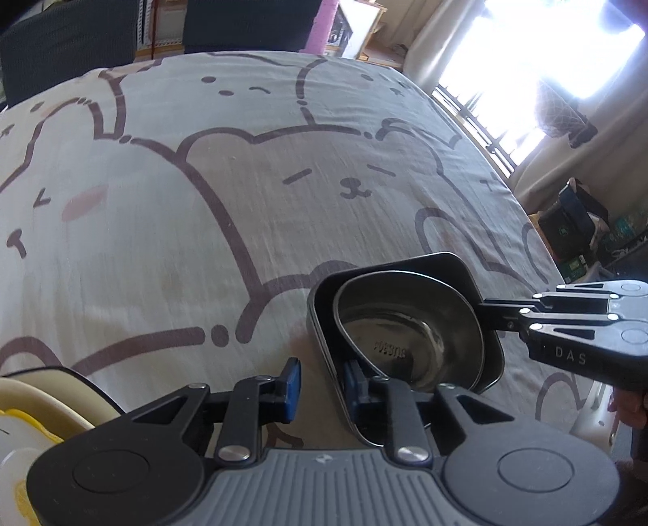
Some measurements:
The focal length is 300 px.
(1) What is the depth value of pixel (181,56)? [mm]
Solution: The depth is 316 mm.
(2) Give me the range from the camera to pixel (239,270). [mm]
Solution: Roughly 218 mm.
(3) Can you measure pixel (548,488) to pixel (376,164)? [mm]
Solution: roughly 342 mm
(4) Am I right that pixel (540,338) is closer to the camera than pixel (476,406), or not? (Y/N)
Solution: N
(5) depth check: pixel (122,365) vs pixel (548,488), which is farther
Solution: Pixel (122,365).
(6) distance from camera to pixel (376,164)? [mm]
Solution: 322 mm, roughly.
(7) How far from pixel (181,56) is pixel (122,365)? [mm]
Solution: 449 mm or so.
